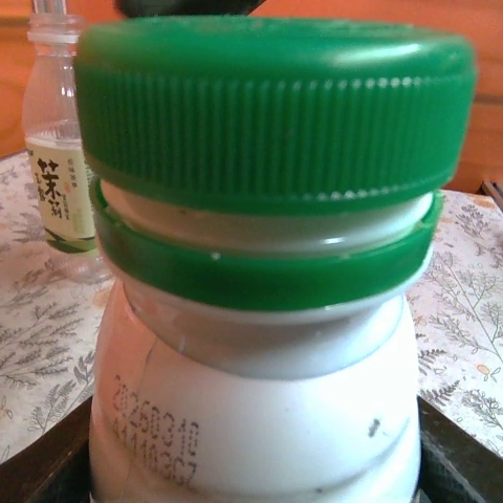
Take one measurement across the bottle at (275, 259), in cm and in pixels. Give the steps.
Physical size: about 4.7 cm
Endpoints: (107, 259), (428, 259)
Apparent size = 428 - 107 = 321 px
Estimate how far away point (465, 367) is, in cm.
28.6
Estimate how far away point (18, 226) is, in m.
0.426
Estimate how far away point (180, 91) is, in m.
0.042
